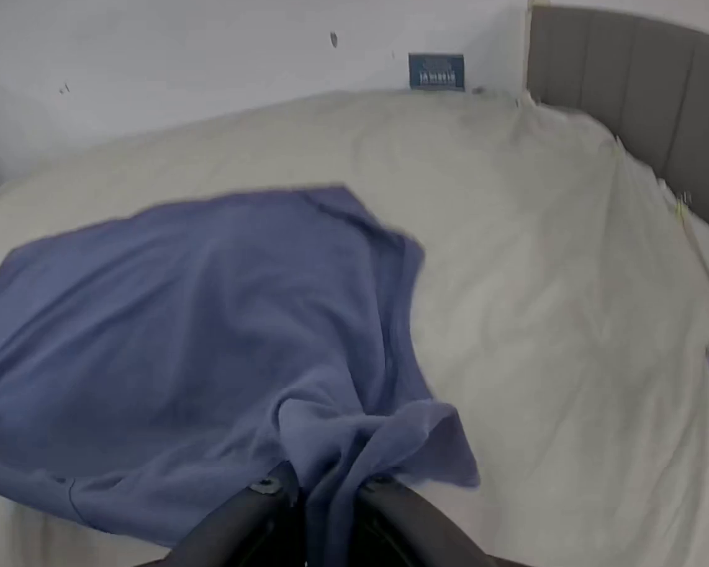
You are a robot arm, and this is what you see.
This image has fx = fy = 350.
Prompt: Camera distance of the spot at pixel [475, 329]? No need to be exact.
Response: It's 29 cm away.

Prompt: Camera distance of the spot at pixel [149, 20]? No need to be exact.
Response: It's 79 cm away.

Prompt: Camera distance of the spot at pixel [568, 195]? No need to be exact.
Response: It's 42 cm away.

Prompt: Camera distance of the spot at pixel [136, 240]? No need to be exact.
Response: It's 40 cm away.

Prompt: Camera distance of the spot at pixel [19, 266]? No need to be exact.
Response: It's 40 cm away.

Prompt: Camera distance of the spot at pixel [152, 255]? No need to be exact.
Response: It's 38 cm away.

